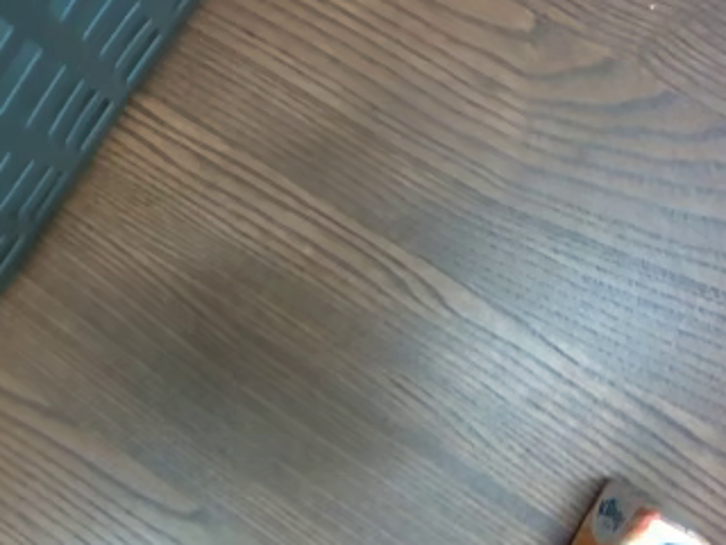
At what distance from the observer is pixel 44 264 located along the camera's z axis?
36.1 centimetres

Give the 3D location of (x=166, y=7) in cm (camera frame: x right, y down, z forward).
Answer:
(-8.8, -11.7, 32.6)

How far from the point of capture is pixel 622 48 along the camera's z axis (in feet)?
1.198

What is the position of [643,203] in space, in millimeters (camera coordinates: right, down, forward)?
(125, -30, 363)

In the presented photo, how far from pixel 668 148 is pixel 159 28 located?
0.236 metres

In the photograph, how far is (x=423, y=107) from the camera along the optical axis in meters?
0.364

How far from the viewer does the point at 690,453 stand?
358 millimetres

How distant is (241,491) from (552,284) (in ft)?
0.585

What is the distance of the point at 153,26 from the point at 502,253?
0.624 ft

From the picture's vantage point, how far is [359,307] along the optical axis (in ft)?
1.183

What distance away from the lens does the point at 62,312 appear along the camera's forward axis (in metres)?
0.360

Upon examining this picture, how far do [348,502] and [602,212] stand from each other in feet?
0.592

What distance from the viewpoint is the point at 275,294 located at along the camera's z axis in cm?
36.1

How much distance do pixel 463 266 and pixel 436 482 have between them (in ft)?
0.340

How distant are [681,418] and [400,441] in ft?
0.415

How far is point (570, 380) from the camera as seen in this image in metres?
0.359

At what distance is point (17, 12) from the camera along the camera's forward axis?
20.9 cm

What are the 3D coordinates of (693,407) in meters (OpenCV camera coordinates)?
(0.148, 0.062, 0.359)
